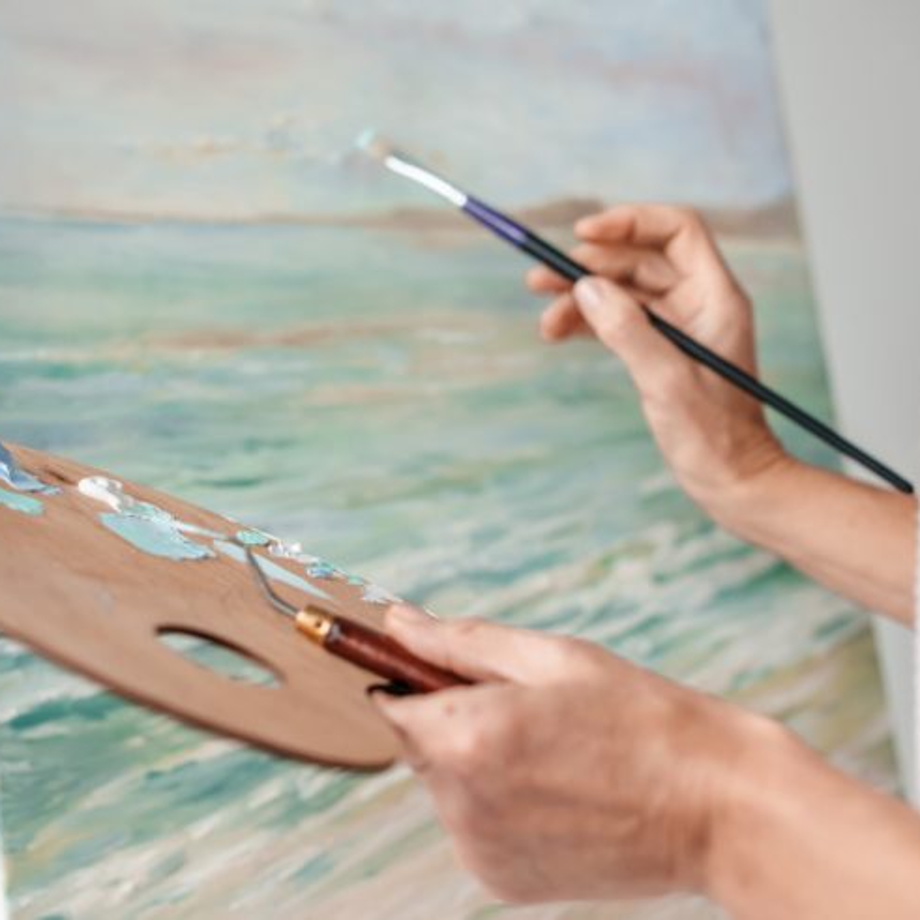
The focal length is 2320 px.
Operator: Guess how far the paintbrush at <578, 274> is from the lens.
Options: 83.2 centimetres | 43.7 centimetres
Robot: 83.2 centimetres
